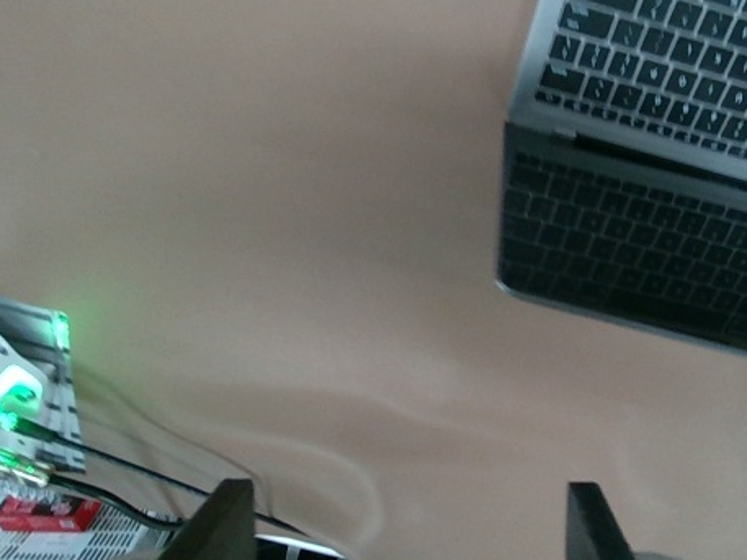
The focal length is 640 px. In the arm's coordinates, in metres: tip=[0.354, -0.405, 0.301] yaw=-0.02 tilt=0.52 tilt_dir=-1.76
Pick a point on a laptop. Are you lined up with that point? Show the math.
Laptop: at (738, 124)
Where the gripper would land: (476, 97)
Error right in the picture ≈ 0.168 m
Error up in the picture ≈ -0.014 m
Picture right, in the arm's axes = (cos(yaw), sin(yaw)) = (cos(-0.02), sin(-0.02)) = (1.000, -0.020)
Picture up, in the arm's axes = (-sin(yaw), cos(yaw)) = (0.020, 1.000)
Move = error right × picture right + error up × picture up = 0.168 × (1.000, -0.020) + (-0.014) × (0.020, 1.000) = (0.168, -0.017) m
New position = tip + move = (0.354, -0.405) + (0.168, -0.017) = (0.522, -0.422) m
Distance to move = √(0.168² + (-0.017)²) = 0.169 m
Lined up (within 0.02 m)? 0.169 ≥ 0.02, so no
